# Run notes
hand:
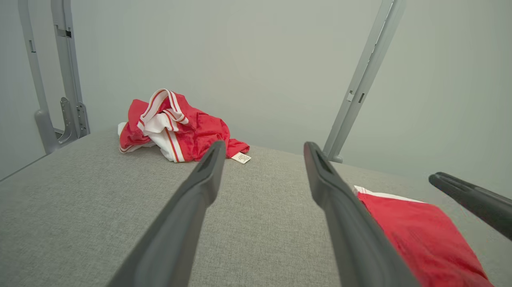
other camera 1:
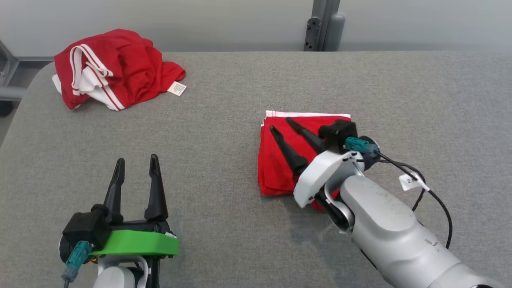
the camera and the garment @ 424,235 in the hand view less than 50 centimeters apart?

yes

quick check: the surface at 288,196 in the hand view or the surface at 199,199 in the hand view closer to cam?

the surface at 199,199 in the hand view

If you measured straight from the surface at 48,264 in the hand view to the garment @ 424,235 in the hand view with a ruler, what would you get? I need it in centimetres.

40.7 centimeters

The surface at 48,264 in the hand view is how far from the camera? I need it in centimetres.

16.9 centimeters

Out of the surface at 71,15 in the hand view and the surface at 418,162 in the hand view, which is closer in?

the surface at 71,15 in the hand view

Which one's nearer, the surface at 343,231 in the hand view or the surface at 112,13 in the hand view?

the surface at 343,231 in the hand view

